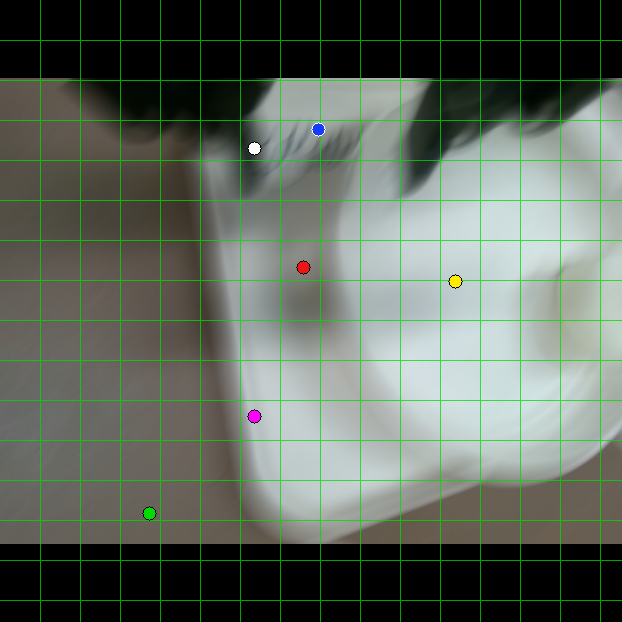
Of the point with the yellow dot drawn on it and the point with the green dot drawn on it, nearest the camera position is the point with the green dot drawn on it.
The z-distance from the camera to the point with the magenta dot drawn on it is 15.9 cm.
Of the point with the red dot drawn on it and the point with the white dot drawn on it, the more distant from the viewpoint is the point with the red dot drawn on it.
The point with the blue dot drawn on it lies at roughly 18.6 cm from the camera.
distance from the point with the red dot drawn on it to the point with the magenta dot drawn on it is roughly 7.0 cm
